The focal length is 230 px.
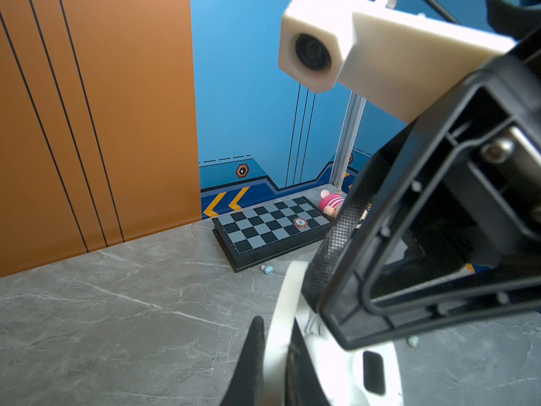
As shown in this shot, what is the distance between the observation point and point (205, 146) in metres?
0.601

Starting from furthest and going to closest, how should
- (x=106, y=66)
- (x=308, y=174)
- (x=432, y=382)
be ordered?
(x=308, y=174) > (x=106, y=66) > (x=432, y=382)

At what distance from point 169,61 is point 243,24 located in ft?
0.624

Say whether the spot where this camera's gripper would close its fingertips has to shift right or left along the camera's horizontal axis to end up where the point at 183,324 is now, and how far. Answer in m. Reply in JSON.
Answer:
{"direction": "left", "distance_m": 0.157}

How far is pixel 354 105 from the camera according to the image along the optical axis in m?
0.829

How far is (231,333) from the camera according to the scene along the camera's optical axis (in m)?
0.411

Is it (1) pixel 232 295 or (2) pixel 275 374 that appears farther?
(1) pixel 232 295

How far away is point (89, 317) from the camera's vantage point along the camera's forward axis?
0.406 m

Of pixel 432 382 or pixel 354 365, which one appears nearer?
pixel 354 365

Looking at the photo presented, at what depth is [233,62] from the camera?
0.543m

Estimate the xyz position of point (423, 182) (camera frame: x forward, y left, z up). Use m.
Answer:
(0.068, -0.046, 0.006)

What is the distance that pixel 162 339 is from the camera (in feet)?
1.278

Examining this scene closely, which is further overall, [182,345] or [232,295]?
[232,295]

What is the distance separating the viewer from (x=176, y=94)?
1.638 feet

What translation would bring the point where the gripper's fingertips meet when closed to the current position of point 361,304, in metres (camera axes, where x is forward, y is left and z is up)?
(-0.026, -0.027, 0.020)

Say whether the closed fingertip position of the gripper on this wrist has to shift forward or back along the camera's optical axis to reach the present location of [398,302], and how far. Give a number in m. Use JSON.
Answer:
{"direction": "back", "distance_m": 0.026}

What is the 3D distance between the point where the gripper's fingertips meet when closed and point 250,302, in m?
0.397

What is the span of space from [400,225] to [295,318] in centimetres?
5.1

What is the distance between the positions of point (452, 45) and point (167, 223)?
2.176ft

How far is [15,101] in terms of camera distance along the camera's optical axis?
0.374m

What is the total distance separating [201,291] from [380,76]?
472mm

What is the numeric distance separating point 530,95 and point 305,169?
32.21 inches

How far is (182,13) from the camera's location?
0.441 m

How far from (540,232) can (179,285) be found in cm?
51.5

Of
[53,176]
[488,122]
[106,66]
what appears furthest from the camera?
[53,176]

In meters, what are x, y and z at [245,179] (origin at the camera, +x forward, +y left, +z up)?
(0.727, 0.079, 0.070)

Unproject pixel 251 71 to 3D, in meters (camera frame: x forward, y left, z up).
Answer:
(0.580, 0.049, 0.316)
